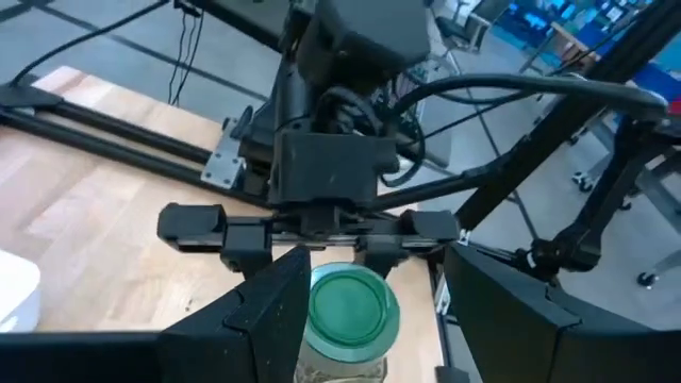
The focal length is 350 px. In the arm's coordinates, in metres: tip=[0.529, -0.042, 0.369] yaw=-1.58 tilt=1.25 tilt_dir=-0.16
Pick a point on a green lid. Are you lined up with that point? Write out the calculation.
Green lid: pixel (349, 309)
Where the gripper would land if lowered straight down: (328, 314)
Gap right in the image: about 0.007 m
Gap up in the image: about 0.003 m
Image right, in the arm's axes = (cos(yaw), sin(yaw)) = (cos(-1.58), sin(-1.58)) = (-0.009, -1.000)
Image up, in the arm's axes = (-sin(yaw), cos(yaw)) = (1.000, -0.009)
Move = gap right * image right + gap up * image up = 0.007 * (-0.009, -1.000) + 0.003 * (1.000, -0.009) = (0.003, -0.007) m
New position = tip + move = (0.529, -0.042) + (0.003, -0.007) = (0.532, -0.049) m
Length of the move = sqrt(0.003^2 + (-0.007)^2) = 0.008 m
Lined up (within 0.02 m)? 0.008 < 0.02, so yes
